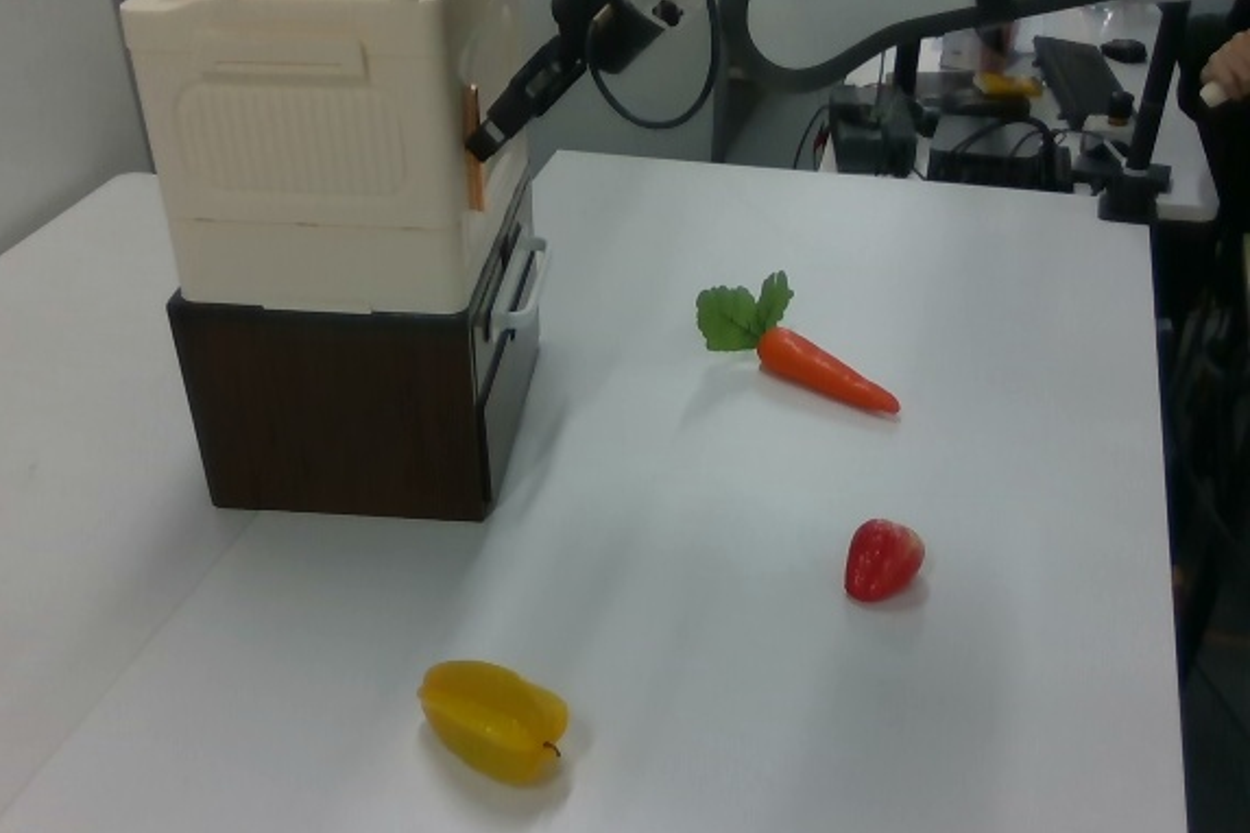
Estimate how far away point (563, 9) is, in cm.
95.6
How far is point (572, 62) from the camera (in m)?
0.966
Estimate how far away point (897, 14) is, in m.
0.809
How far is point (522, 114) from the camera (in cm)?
97.9
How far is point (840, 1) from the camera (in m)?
0.806
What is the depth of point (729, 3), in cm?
84.4
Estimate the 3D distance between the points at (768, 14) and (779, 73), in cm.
3.9
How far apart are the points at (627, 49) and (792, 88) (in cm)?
15.6
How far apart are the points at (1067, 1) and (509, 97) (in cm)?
38.3
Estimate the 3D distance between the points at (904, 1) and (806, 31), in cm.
6.0
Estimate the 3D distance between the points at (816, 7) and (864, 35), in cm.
3.6
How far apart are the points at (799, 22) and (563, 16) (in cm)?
20.9
